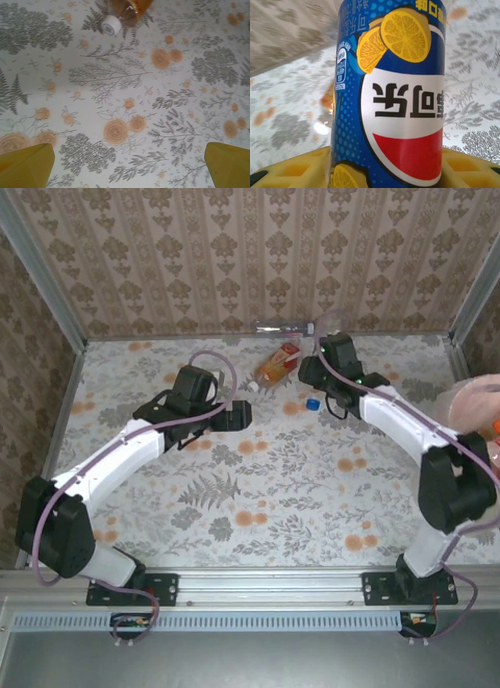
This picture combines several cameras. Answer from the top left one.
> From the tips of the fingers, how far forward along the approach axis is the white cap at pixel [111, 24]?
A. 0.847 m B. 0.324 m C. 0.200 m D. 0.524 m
C. 0.200 m
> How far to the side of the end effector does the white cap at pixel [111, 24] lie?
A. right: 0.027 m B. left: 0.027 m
B. left: 0.027 m
